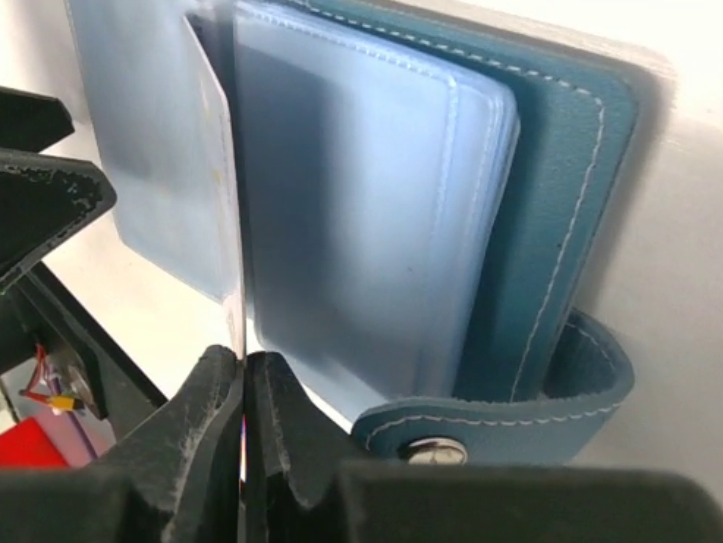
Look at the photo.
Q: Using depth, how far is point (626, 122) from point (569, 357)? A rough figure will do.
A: 0.04 meters
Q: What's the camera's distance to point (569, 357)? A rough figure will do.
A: 0.12 meters
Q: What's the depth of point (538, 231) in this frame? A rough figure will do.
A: 0.11 meters
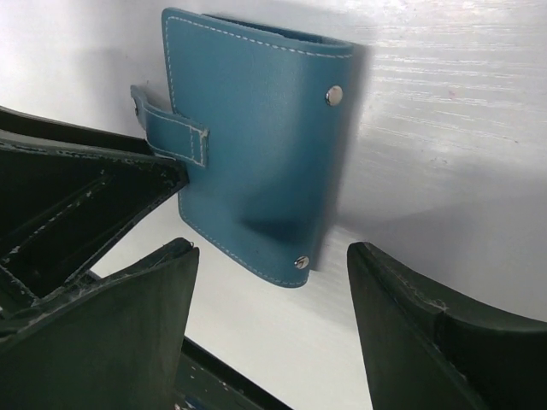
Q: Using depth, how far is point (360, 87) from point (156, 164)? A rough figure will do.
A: 0.10 meters
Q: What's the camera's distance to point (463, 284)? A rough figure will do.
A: 0.14 meters
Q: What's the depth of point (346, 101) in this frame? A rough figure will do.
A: 0.13 meters
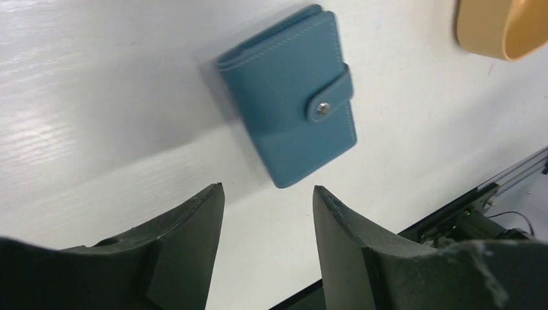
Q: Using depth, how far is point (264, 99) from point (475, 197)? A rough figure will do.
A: 0.46 meters
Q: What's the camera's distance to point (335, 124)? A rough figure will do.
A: 0.20 meters
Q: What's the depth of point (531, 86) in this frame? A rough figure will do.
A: 0.38 meters
